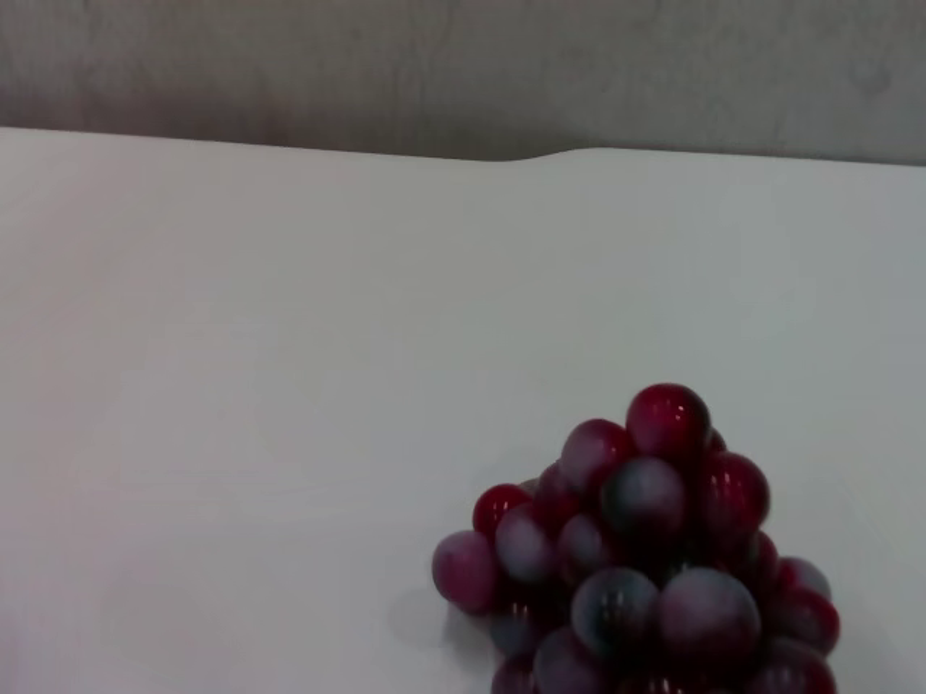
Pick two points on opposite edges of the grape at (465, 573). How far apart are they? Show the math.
Real span ~ 1.7 cm
Opposite edges: (434, 582), (495, 565)
Span in pixels = sqrt((495 - 434)**2 + (582 - 565)**2) = 63 px
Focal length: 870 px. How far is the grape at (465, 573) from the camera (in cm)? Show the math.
Depth = focal length * real span / span in pixels = 870 * 1.7 / 63 = 23.5 cm
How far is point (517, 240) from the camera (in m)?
0.404
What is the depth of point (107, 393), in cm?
32.1
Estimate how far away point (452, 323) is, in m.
0.354
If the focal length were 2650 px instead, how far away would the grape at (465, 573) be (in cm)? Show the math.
Depth = focal length * real span / span in pixels = 2650 * 1.7 / 63 = 71.5 cm
